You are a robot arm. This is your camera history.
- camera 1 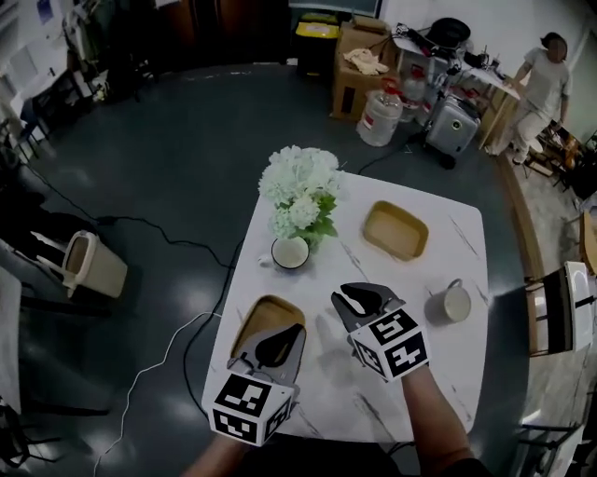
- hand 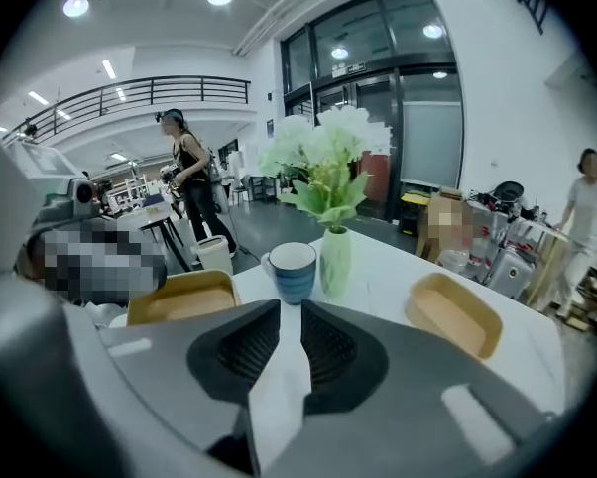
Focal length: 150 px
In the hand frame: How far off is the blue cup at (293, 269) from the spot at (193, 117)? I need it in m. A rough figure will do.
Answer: 4.5 metres
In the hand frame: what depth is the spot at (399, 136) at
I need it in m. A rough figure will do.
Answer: 1.8 metres
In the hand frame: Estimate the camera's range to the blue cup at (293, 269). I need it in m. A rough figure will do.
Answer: 0.2 metres
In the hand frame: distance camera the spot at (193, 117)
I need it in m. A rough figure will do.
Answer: 2.5 metres
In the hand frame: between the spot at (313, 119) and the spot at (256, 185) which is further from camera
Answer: the spot at (256, 185)
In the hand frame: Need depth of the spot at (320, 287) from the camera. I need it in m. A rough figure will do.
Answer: 0.3 metres
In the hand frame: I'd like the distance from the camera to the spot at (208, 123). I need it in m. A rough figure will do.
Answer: 3.0 metres
